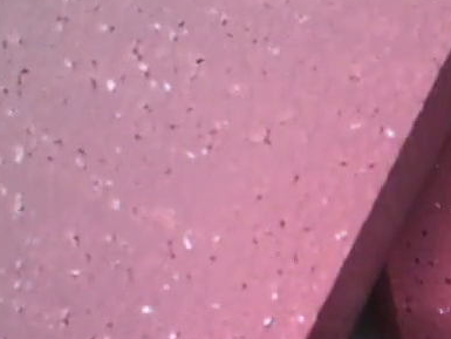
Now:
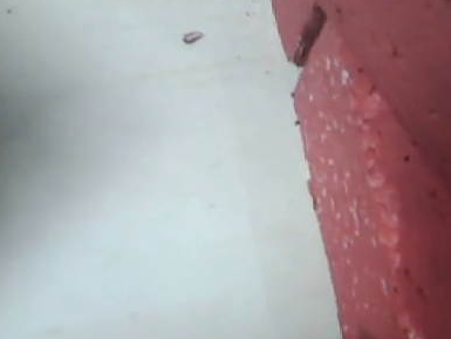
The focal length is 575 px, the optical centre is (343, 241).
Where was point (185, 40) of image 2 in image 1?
out of view
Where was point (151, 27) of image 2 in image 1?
out of view
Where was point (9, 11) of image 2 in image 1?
out of view
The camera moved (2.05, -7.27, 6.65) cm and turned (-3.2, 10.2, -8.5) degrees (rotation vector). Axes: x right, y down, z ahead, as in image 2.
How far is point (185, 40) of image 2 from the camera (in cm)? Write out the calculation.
Same point in image 1: out of view, so can't triangulate
Estimated depth ≈ 15.2 cm
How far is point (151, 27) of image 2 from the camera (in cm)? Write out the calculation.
Same point in image 1: out of view, so can't triangulate
Estimated depth ≈ 14.9 cm
